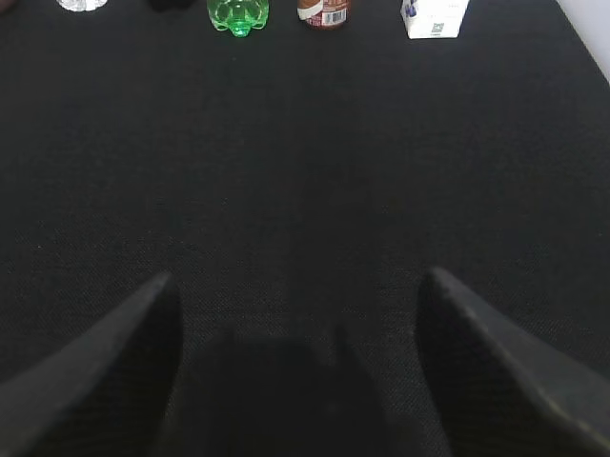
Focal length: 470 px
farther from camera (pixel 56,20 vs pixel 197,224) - pixel 56,20
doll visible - no
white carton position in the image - 436,17
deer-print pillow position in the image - can't see any deer-print pillow
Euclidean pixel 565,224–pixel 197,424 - 24.1 cm
